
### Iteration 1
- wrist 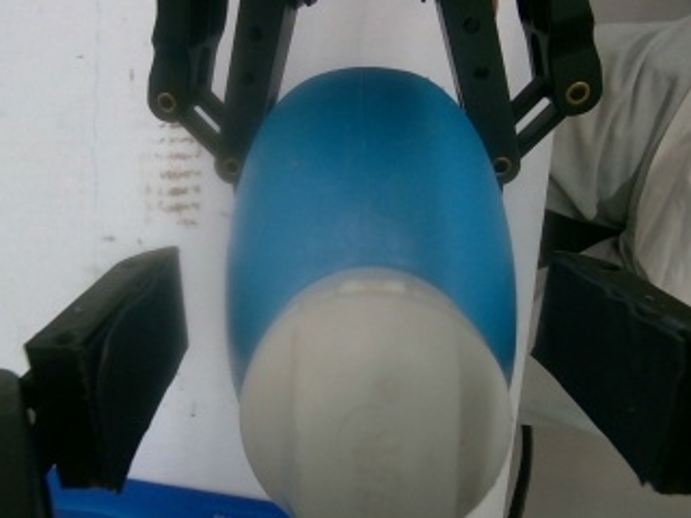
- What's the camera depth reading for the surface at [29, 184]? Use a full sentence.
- The camera's distance to the surface at [29, 184] comes out to 319 millimetres.

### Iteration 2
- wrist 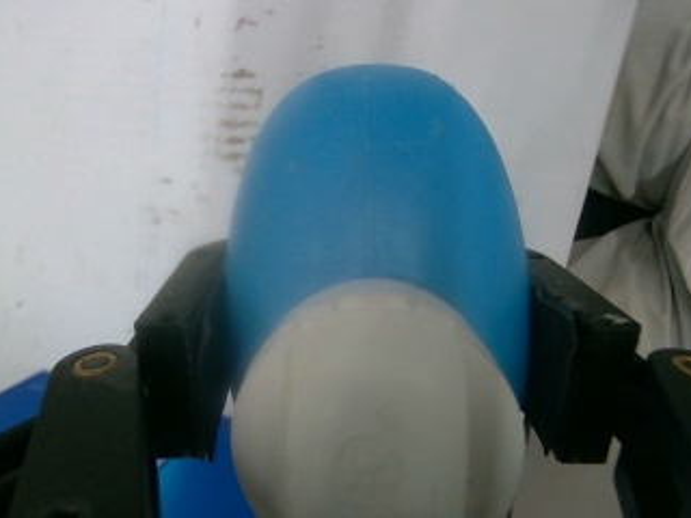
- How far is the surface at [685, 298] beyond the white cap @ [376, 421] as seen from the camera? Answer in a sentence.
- The difference in camera distance, the surface at [685, 298] minus the white cap @ [376, 421], is 365 millimetres.
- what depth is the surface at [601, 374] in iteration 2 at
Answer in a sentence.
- From where the picture was taken, the surface at [601, 374] in iteration 2 is about 77 millimetres away.
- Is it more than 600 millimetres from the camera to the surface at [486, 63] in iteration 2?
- no
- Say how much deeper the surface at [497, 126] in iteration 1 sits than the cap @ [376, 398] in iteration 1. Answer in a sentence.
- The distance from the camera to the surface at [497, 126] in iteration 1 minus the distance to the cap @ [376, 398] in iteration 1 comes out to 52 millimetres.
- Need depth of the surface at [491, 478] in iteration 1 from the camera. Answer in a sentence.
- The depth of the surface at [491, 478] in iteration 1 is 49 millimetres.
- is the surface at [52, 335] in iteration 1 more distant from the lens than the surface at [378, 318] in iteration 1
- yes
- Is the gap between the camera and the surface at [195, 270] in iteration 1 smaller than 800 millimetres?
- yes
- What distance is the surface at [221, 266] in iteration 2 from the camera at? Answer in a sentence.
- In camera coordinates, the surface at [221, 266] in iteration 2 has a depth of 93 millimetres.
